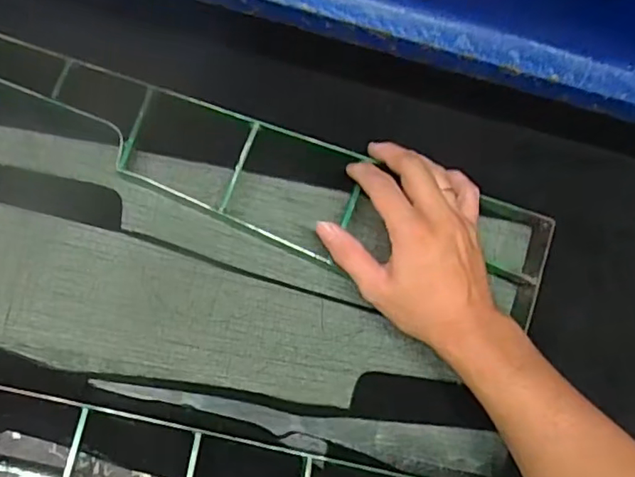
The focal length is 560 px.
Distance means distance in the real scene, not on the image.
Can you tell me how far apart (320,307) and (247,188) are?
11.8 cm

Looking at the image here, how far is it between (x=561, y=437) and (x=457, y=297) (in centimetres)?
10.8

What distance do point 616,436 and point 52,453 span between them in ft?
1.325

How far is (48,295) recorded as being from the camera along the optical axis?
42.7 cm

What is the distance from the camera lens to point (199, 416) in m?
0.433

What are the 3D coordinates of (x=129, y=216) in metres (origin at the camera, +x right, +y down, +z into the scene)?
(-0.155, -0.018, 0.449)

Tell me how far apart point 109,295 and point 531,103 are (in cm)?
41.5

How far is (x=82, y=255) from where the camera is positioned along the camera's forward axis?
1.435 ft

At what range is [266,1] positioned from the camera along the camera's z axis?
38.8 centimetres

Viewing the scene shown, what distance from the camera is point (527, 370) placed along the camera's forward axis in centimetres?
39.6

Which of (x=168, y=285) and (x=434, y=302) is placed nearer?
(x=434, y=302)

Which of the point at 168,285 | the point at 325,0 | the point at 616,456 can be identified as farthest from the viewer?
the point at 168,285

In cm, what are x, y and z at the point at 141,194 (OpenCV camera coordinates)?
(-14.7, -3.6, 45.4)

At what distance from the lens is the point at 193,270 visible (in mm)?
454

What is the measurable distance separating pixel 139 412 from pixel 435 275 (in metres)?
0.250

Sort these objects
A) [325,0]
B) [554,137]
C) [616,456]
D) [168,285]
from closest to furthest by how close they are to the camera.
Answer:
[616,456], [325,0], [168,285], [554,137]

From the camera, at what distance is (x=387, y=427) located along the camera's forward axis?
45.9cm

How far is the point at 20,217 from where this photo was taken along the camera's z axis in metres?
0.434

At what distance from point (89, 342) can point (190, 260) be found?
10.1 centimetres

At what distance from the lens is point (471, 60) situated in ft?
1.349

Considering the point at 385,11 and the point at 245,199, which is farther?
the point at 245,199

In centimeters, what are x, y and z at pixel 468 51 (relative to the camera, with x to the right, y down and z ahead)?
(10.7, -13.4, 40.9)

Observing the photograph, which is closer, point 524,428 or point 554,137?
point 524,428
